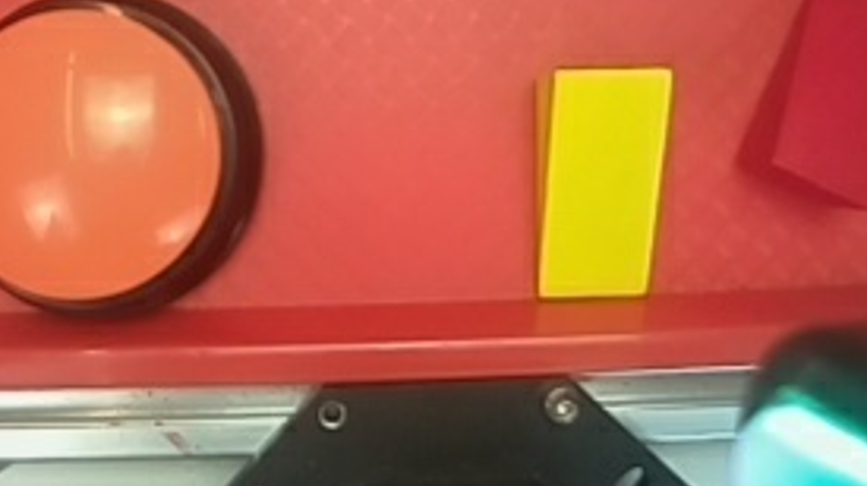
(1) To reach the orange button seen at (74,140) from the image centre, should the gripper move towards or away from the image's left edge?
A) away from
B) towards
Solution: B) towards
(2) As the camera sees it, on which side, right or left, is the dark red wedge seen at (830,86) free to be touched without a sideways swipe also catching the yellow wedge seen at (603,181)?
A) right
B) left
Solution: A) right
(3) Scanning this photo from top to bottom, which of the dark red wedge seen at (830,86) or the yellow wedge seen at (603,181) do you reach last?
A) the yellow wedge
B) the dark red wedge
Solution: A) the yellow wedge
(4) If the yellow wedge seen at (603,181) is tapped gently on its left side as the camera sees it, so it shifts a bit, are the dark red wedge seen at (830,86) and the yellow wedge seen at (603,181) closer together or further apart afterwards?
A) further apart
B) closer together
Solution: B) closer together
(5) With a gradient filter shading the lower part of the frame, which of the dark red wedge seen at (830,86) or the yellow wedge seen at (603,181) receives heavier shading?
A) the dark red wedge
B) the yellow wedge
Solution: B) the yellow wedge
